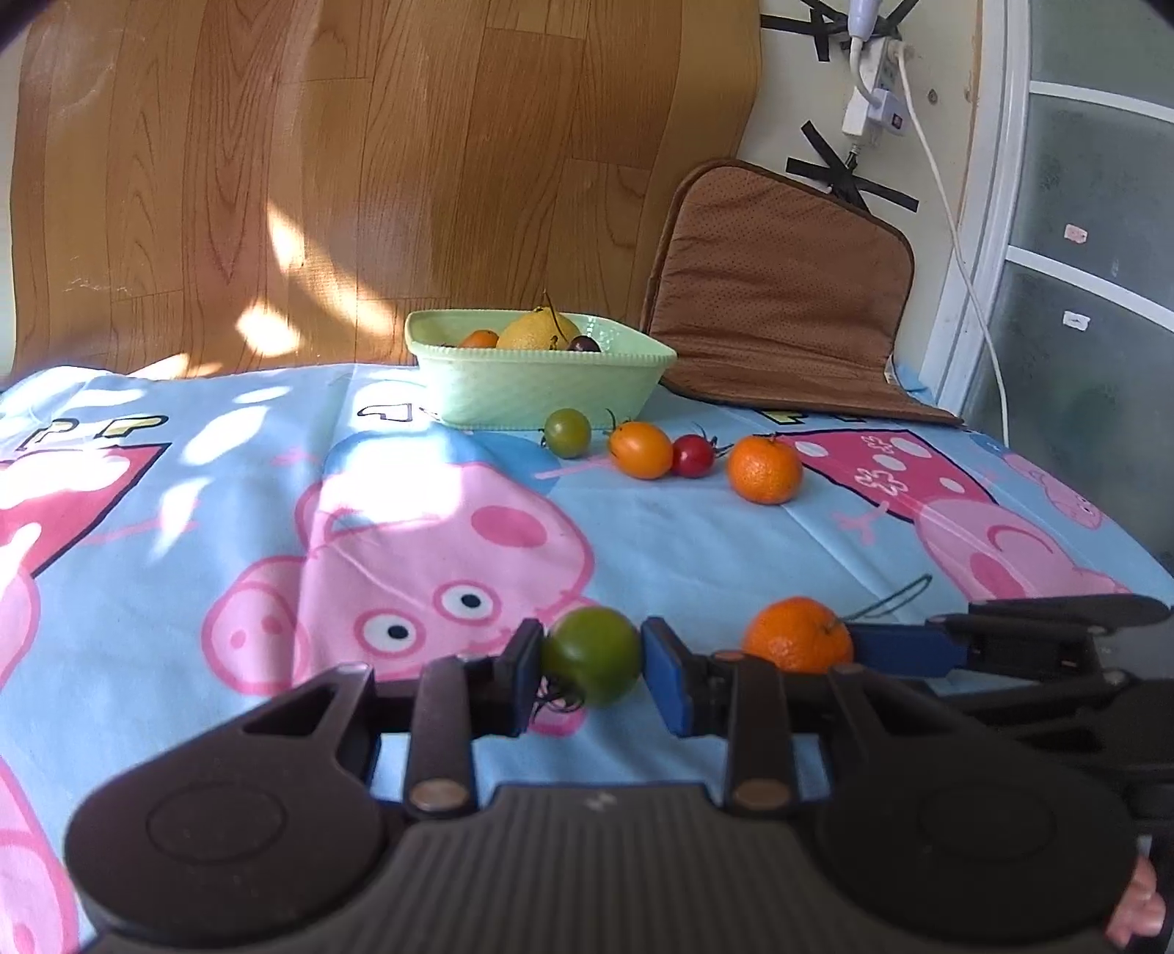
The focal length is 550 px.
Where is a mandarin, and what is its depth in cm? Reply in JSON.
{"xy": [797, 635], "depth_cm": 16.3}
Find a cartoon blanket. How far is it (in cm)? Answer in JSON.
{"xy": [221, 514], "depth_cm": 20.9}
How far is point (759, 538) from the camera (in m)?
0.262
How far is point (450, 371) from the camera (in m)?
0.302
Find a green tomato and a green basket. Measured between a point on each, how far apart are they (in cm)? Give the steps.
Green tomato: at (591, 654), depth ≈ 14.0 cm
Green basket: at (540, 375), depth ≈ 31.5 cm
Difference across the image ≈ 12.0 cm
Depth difference = 31.5 − 14.0 = 17.5 cm
Distance = √(difference across the image² + depth difference²) = √(12.0² + 17.5²) = 21.2 cm
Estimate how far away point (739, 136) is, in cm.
45.3
